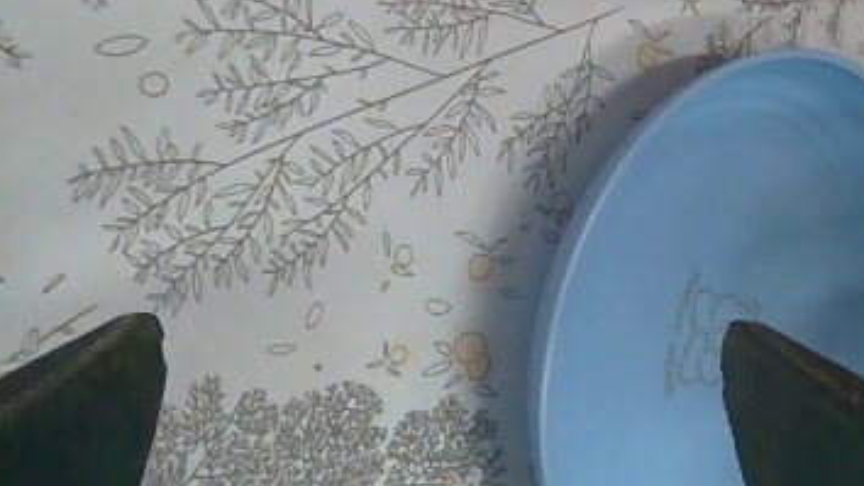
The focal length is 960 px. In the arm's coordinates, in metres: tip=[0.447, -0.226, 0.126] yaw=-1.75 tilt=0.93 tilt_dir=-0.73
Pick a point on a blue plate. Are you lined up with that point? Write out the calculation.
Blue plate: pixel (774, 196)
Where the gripper would land, going straight down: (203, 251)
Error right in the picture ~ 0.211 m
Error up in the picture ~ 0.004 m
Picture right, in the arm's axes = (cos(yaw), sin(yaw)) = (cos(-1.75), sin(-1.75)) = (-0.178, -0.984)
Picture up, in the arm's axes = (-sin(yaw), cos(yaw)) = (0.984, -0.178)
Move = error right * picture right + error up * picture up = 0.211 * (-0.178, -0.984) + 0.004 * (0.984, -0.178) = (-0.034, -0.208) m
New position = tip + move = (0.447, -0.226) + (-0.034, -0.208) = (0.413, -0.434) m
Distance to move = sqrt((-0.034)**2 + (-0.208)**2) = 0.211 m
Lined up (within 0.02 m)? 0.211 >= 0.02, so no
